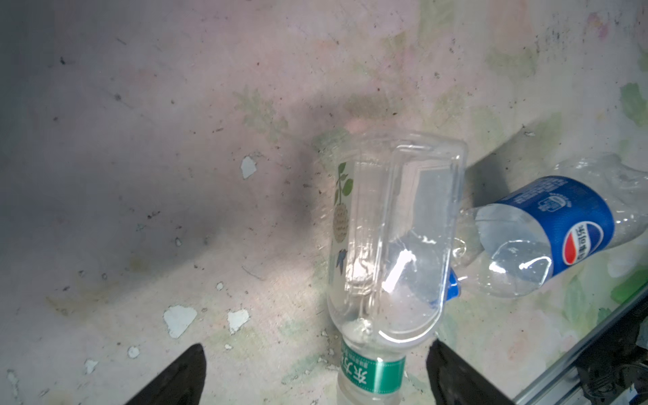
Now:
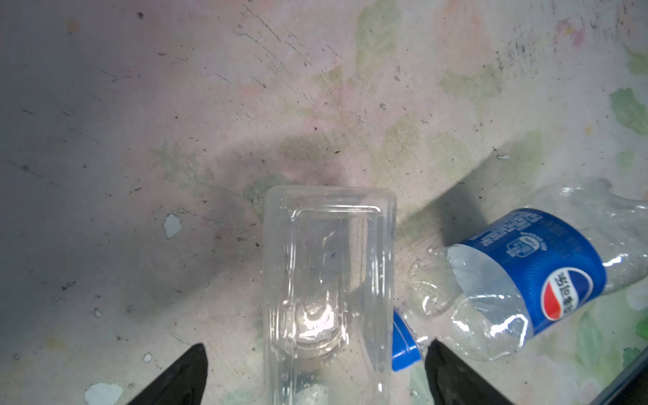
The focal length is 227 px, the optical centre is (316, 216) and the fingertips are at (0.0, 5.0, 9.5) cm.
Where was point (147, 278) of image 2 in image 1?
[223, 214]
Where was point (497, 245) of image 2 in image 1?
[530, 203]
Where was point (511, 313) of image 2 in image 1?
[539, 255]
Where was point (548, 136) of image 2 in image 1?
[567, 119]
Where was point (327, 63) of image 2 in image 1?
[393, 28]
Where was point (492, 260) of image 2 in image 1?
[526, 213]
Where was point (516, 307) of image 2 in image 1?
[543, 251]
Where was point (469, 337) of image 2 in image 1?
[503, 274]
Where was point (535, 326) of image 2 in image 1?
[555, 267]
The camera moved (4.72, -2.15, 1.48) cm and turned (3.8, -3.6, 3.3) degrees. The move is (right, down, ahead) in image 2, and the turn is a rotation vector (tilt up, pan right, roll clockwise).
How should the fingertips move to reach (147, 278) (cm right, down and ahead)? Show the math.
Match in image 1: (223, 214)
Lens distortion: small
Without the rotation = (223, 214) rotated by (-3.8, 3.6, -3.3) degrees = (240, 234)
Shift in x = 240 − 147 = 93 px
Pixels from centre = 240 − 316 = -76 px
Depth = (focal length × move right − pixels from centre × move ahead) / shift = (227 × 4.72 − (-76) × 1.48) / 93 = (1071.44 − (-112.48)) / 93 = 1183.92 / 93 = 12.7 cm
Right of the camera ≈ -9.5 cm
Down from the camera ≈ 3.2 cm
Offset = (right, down, depth) − fingertips = (-9.5, 3.2, 12.7) − (0.0, 5.0, 9.5) = (-9.5, -1.8, 3.2) cm
Between the fingers? no
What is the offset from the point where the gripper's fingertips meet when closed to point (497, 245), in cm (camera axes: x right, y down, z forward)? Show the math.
Match in image 1: (530, 203)
Lens distortion: small
Without the rotation = (530, 203) rotated by (-3.8, 3.6, -3.3) degrees = (557, 204)
Shift in x = 557 − 497 = 60 px
Pixels from centre = 557 − 316 = 241 px
Depth = (focal length × move right − pixels from centre × move ahead) / shift = (227 × 4.72 − 241 × 1.48) / 60 = (1071.44 − 356.68) / 60 = 714.76 / 60 = 11.9 cm
Right of the camera = (x − centre x) × depth / focal length = (497 − 316) × 11.9 / 227 = 9.5 cm
Down from the camera = (y − centre y) × depth / focal length = (245 − 216) × 11.9 / 227 = 1.5 cm
Offset = (right, down, depth) − fingertips = (9.5, 1.5, 11.9) − (0.0, 5.0, 9.5) = (9.5, -3.5, 2.4) cm
Between the fingers? no
